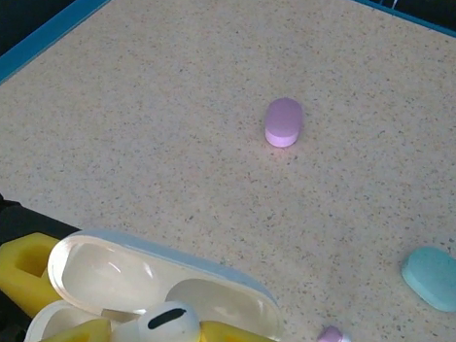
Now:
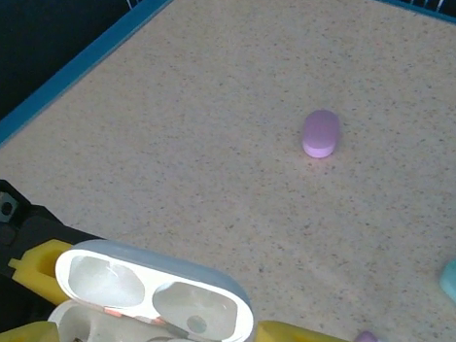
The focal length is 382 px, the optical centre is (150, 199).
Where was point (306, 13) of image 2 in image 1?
[268, 2]
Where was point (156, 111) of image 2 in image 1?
[112, 96]
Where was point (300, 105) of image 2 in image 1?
[262, 94]
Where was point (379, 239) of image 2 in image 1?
[342, 230]
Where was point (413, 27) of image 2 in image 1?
[371, 22]
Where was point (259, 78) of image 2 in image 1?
[220, 65]
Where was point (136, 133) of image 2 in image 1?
[90, 119]
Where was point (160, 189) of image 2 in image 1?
[115, 179]
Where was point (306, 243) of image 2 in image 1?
[269, 235]
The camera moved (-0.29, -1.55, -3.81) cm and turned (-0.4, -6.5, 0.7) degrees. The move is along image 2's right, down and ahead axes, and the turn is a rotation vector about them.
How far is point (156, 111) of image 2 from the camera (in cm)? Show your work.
Same point in image 1: (112, 96)
Lens distortion: small
Without the rotation = (112, 96) rotated by (0.4, 6.5, -0.7) degrees = (154, 94)
Shift in y = 94 - 111 = -17 px
Pixels from centre = 94 - 199 = -105 px
Depth = (focal length * move down - pixels from centre * move ahead) / shift = (382 * (-1.55) - (-105) * (-3.81)) / (-17) = (-592.1 - 400.05) / (-17) = -992.15 / (-17) = 58.4 cm
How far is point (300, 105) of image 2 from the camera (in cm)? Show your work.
Same point in image 1: (262, 94)
Lens distortion: small
Without the rotation = (262, 94) rotated by (0.4, 6.5, -0.7) degrees = (310, 85)
Shift in y = 85 - 105 = -20 px
Pixels from centre = 85 - 199 = -114 px
Depth = (focal length * move down - pixels from centre * move ahead) / shift = (382 * (-1.55) - (-114) * (-3.81)) / (-20) = (-592.1 - 434.34) / (-20) = -1026.44 / (-20) = 51.3 cm
